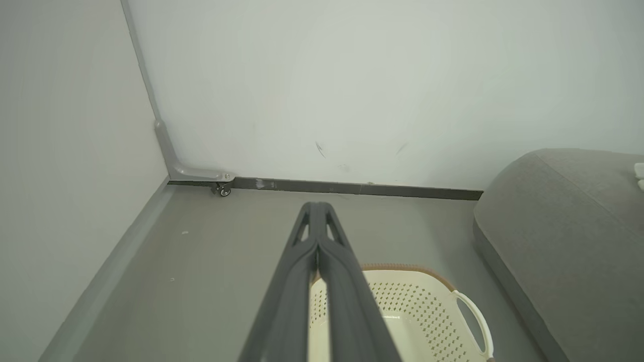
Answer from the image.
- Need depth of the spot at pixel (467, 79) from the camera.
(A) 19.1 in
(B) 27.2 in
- B
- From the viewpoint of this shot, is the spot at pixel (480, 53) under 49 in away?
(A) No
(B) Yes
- B
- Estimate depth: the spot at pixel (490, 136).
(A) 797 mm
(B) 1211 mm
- A
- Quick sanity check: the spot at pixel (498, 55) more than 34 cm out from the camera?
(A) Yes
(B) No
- A
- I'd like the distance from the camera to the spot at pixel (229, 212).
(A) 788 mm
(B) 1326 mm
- A
